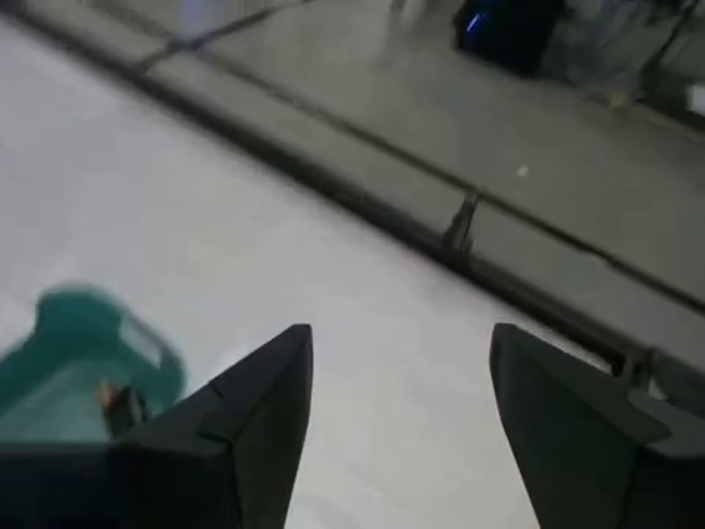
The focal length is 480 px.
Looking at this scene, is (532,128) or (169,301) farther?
(532,128)

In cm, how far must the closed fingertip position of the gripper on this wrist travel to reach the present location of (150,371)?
19.7

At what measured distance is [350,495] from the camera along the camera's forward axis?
0.28m

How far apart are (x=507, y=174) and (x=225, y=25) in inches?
61.72

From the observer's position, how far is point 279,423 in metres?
0.08

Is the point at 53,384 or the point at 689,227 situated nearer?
the point at 53,384

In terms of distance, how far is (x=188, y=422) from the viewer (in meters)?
0.06

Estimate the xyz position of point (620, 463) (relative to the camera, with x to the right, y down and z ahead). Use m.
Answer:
(0.037, 0.027, 0.064)

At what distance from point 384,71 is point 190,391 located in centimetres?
236.3

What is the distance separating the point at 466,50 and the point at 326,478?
282.6 centimetres

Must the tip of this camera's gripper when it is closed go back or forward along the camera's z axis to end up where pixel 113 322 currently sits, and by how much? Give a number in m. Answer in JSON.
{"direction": "forward", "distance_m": 0.167}

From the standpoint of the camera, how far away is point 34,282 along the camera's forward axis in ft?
1.09

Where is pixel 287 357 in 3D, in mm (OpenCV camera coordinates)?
(-11, 16, 83)

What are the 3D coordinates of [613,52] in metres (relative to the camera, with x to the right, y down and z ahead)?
(1.636, -1.331, 2.962)

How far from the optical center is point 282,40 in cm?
243.2

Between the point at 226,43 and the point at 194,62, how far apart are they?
0.24 m

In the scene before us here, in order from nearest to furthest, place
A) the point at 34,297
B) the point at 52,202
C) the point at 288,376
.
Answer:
the point at 288,376 < the point at 34,297 < the point at 52,202

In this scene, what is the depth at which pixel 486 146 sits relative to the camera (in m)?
2.14

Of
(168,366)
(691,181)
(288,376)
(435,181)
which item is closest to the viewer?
(288,376)

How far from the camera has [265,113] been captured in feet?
6.61

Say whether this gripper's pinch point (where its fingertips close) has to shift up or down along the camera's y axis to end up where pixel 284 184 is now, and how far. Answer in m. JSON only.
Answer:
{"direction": "up", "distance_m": 0.092}

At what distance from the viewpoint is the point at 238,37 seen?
237.0 cm

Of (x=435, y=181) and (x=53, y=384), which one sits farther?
(x=435, y=181)

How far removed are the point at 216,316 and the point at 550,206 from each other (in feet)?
6.08

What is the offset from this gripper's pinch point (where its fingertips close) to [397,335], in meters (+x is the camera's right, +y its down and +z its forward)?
(0.021, 0.034, 0.249)

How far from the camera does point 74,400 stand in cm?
28.4

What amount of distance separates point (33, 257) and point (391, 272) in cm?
26.5
